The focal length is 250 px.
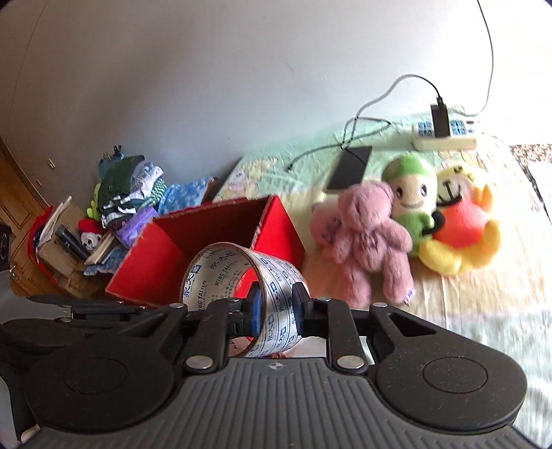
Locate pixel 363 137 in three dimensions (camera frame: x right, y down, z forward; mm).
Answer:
(221, -220, 608)

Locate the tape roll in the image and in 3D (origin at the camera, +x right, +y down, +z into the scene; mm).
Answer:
[238, 275], at (-28, 37, 185)

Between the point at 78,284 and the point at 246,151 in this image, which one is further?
the point at 78,284

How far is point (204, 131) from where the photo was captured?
32.44 inches

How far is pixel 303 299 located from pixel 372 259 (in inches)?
7.91

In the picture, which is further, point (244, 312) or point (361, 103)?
point (361, 103)

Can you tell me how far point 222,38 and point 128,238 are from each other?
65.4 centimetres

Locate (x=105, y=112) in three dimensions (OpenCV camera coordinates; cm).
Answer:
(-73.6, -47.9, 84.5)

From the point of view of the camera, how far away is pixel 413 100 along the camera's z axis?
566 millimetres

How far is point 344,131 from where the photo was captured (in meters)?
0.679

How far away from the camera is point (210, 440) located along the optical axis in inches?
1.28

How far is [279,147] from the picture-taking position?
769mm

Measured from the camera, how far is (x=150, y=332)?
7.4 cm

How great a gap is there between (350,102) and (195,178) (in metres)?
0.665

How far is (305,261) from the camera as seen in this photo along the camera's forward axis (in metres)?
0.402

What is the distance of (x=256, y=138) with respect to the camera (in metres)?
0.800

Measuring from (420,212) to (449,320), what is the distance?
13.7 centimetres

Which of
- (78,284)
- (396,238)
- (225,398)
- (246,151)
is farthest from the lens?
(78,284)
